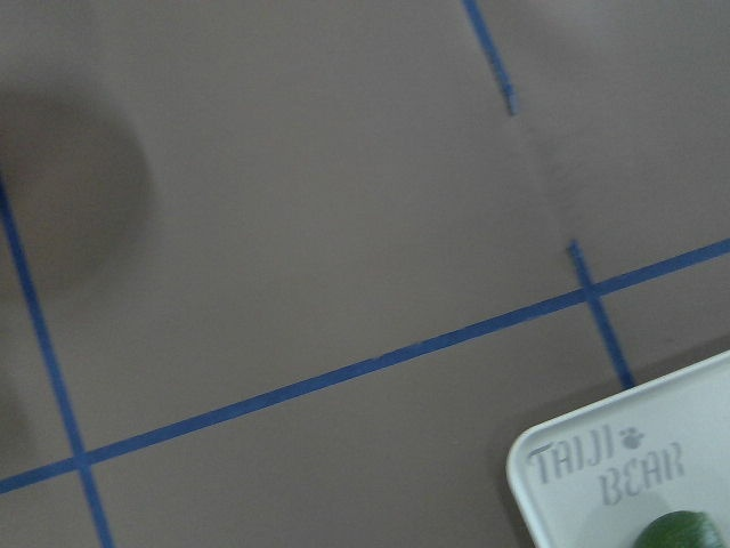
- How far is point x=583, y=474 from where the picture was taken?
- about 14.8 inches
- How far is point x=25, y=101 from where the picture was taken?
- about 16.5 inches
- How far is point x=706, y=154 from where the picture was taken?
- about 15.6 inches
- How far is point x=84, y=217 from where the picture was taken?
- about 16.1 inches
